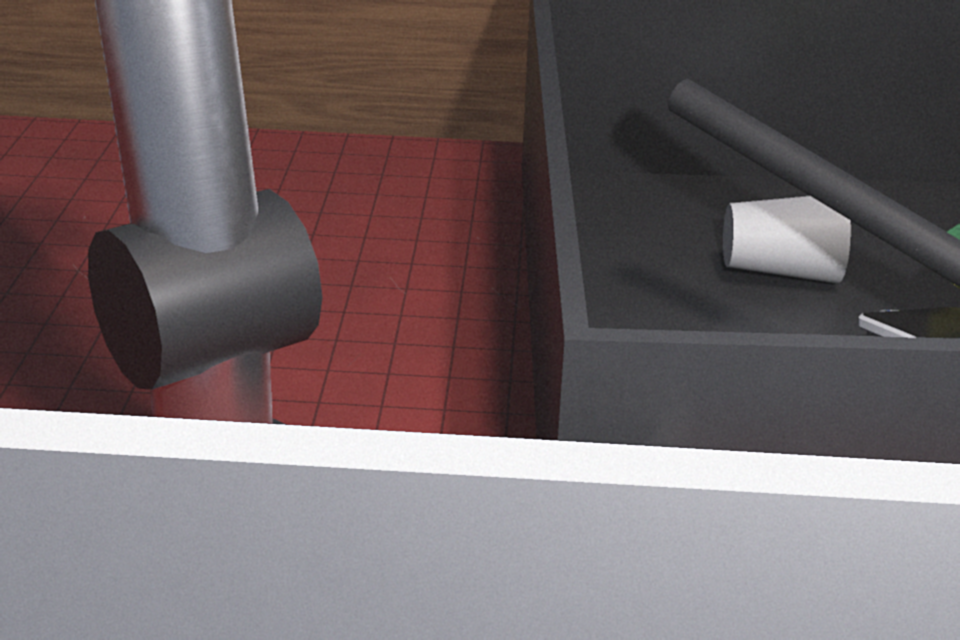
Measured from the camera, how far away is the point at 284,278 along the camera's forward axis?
815 millimetres

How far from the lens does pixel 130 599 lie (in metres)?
0.484

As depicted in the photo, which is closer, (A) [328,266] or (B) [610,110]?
(A) [328,266]

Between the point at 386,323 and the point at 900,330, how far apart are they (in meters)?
0.364

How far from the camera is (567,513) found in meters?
0.459

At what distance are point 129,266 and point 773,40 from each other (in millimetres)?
685

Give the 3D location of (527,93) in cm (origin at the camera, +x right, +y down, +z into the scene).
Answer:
(3.9, -18.5, 127.7)

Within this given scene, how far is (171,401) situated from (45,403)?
199mm

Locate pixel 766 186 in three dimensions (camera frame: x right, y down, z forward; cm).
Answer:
(24.4, -11.4, 133.1)

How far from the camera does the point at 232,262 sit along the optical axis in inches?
31.53

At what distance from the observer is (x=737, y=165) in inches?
52.90

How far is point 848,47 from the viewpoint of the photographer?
129.2 centimetres

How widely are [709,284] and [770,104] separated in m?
0.226

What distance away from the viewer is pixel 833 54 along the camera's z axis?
1.295 m

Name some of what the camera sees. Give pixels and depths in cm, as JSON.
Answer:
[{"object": "cup", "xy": [787, 238], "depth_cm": 113.9}]

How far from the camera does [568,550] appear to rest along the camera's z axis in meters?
0.465

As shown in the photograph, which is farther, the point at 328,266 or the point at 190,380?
the point at 328,266

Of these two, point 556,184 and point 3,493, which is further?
point 556,184
